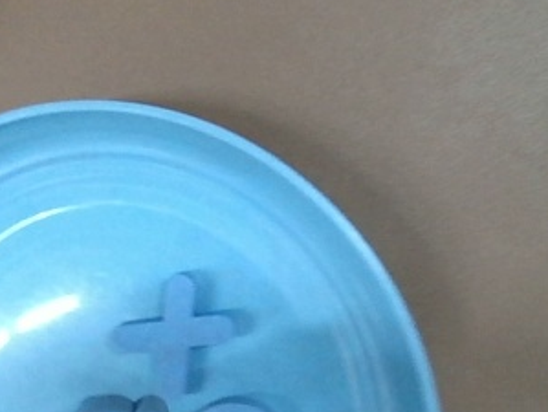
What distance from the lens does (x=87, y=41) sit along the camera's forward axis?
221 mm

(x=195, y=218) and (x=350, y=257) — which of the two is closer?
(x=350, y=257)

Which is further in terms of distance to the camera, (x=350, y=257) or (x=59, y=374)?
(x=59, y=374)

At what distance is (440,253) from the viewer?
0.21 meters

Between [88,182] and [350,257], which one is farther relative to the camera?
[88,182]

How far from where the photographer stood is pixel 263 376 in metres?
0.21

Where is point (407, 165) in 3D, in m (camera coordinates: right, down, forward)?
(0.037, -0.012, 0.212)

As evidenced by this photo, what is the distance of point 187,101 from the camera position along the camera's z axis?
21.8 centimetres

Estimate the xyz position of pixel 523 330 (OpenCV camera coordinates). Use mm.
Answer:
(68, 35, 210)

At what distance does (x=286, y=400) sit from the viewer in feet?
0.69

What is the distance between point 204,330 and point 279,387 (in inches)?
1.08

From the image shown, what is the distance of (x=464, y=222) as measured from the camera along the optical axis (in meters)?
0.21

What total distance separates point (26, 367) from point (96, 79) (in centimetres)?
9.6

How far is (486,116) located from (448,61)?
0.02 metres

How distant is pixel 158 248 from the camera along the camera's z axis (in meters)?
0.21

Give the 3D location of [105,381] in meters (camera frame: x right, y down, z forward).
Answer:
(-0.053, 0.056, 0.218)

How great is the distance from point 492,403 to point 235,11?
0.14 meters

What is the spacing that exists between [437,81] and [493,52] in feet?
0.06

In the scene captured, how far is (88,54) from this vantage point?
22.1 cm

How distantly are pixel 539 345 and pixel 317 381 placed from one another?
0.06m

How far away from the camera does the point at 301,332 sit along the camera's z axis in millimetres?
209
